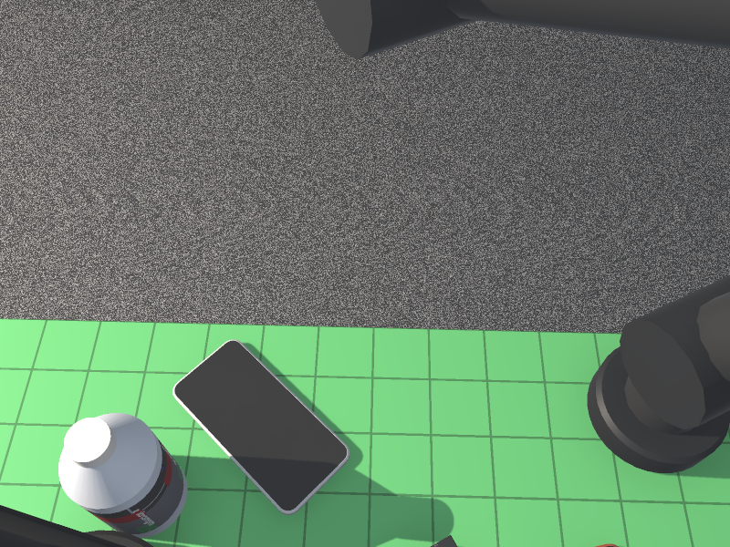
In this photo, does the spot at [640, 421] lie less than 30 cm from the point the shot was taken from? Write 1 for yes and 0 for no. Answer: 0
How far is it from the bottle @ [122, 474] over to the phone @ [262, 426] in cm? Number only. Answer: 14.8
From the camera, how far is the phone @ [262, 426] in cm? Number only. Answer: 60.2
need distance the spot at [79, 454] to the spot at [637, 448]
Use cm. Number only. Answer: 41.8
